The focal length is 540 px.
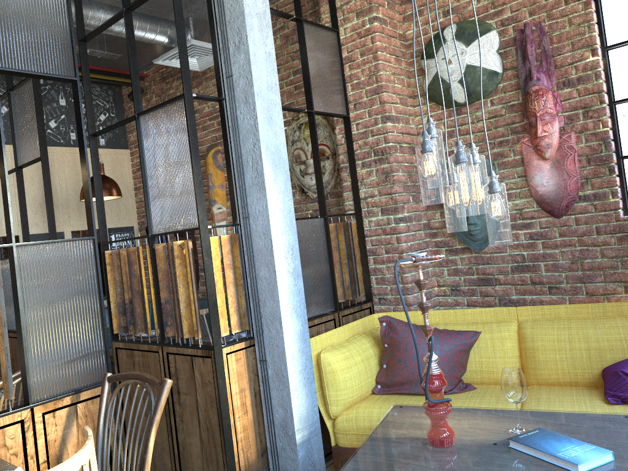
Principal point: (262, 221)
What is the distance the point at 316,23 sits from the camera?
11.5 ft

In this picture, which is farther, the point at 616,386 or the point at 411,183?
the point at 411,183

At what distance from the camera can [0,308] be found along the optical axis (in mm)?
1933

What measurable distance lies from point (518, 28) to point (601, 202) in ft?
3.72

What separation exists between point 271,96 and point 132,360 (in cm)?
169

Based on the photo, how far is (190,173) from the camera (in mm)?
2693

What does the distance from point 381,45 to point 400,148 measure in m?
0.68

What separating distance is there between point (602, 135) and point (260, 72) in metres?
1.92

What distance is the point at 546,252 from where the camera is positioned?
321 cm

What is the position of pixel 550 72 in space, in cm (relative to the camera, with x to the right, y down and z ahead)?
(164, -85, 308)

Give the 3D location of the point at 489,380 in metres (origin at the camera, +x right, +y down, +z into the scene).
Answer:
(1.26, 0.88, 3.00)

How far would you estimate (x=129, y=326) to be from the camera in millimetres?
3128

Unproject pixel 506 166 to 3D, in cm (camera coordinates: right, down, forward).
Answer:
(151, -34, 334)

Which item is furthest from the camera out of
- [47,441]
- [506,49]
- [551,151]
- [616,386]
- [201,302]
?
[201,302]

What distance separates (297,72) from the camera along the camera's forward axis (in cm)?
443

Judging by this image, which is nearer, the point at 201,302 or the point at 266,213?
the point at 266,213

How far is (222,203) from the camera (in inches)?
199

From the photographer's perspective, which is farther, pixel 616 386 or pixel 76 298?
pixel 616 386

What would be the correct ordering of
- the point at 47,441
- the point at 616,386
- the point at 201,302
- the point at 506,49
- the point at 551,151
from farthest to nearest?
the point at 201,302 > the point at 506,49 > the point at 551,151 > the point at 616,386 > the point at 47,441

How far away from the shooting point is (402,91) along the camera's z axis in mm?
3641

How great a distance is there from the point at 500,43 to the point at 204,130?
9.31 ft

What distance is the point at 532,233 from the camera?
10.7 feet

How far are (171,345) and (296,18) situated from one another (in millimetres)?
2112
